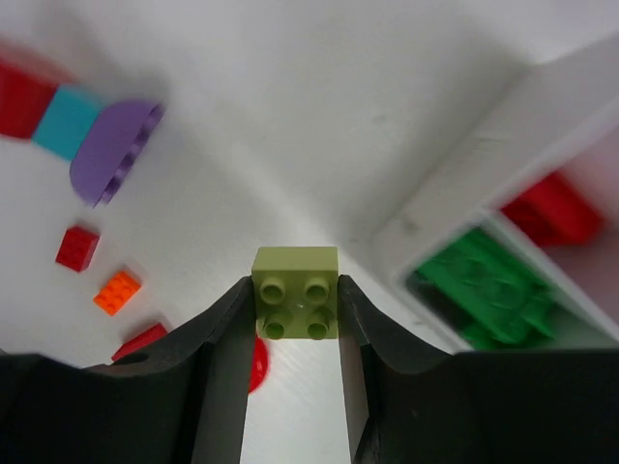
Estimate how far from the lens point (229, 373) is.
The depth is 9.5 cm.
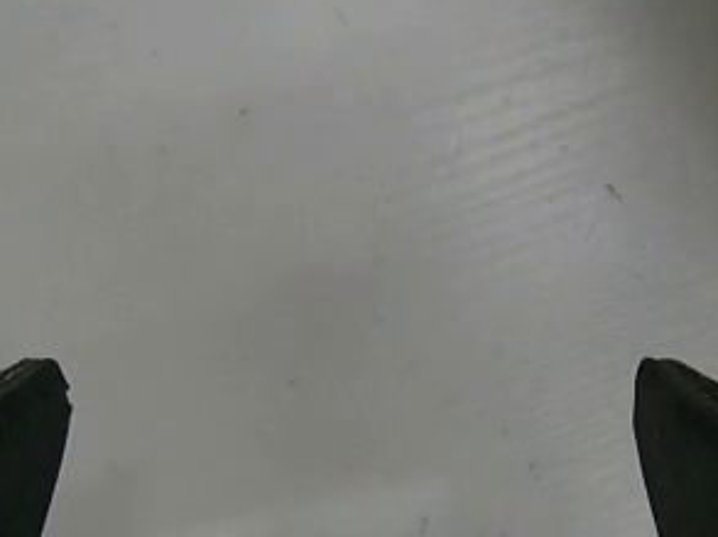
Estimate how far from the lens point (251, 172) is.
The depth is 24.0 cm.
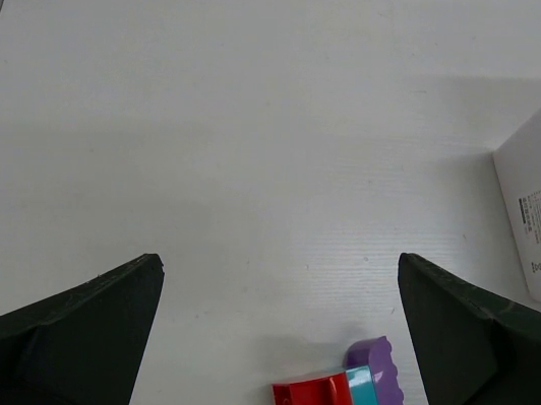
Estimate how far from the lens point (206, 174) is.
The depth is 33.5 cm.
